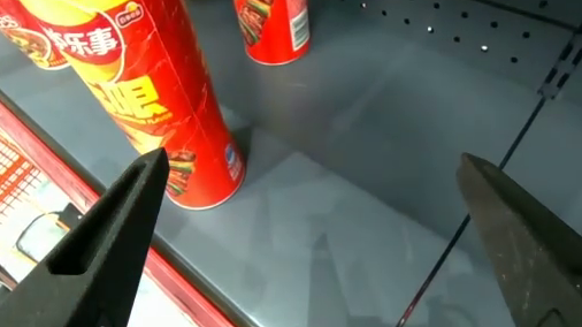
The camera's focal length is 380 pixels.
<question>Find the distance between point (209, 15) and the camera. Answer in inches. Answer in JSON.</question>
<answer>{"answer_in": 16.9}</answer>
<question>Estimate depth: point (176, 235). Answer in inches. Answer in JSON.</question>
<answer>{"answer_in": 11.3}</answer>
<question>Which is farther out, point (387, 170) or point (78, 85)? Answer in JSON.</question>
<answer>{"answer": "point (78, 85)"}</answer>
<question>I'd like the distance from the camera to point (252, 212). Answer in inches. Answer in JSON.</question>
<answer>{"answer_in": 11.4}</answer>
<question>Camera distance of point (289, 103)? Answer in inches. Answer in JSON.</question>
<answer>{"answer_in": 13.5}</answer>
